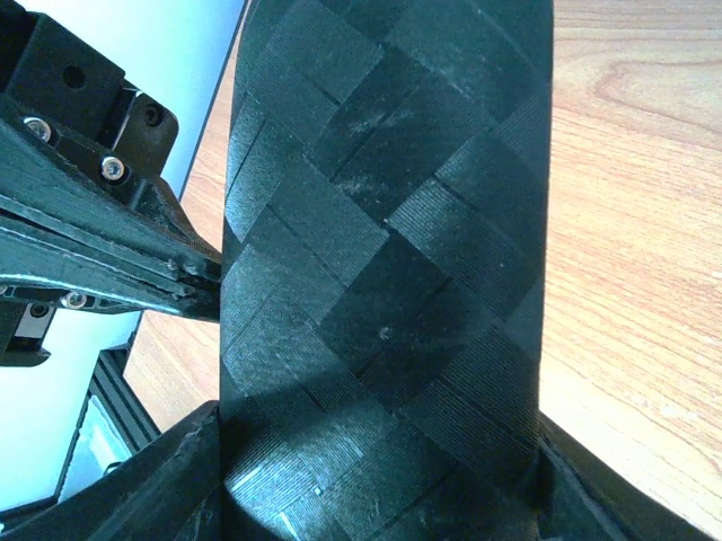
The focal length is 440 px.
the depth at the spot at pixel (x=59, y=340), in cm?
61.3 cm.
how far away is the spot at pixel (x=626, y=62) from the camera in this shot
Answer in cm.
26.8 cm.
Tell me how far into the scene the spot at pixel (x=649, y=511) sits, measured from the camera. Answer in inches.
2.2 in.
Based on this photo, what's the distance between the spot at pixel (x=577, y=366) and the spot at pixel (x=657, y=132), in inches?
5.8 in.
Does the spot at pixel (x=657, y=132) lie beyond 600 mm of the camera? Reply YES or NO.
NO.
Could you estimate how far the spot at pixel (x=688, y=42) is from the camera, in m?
0.249 m.
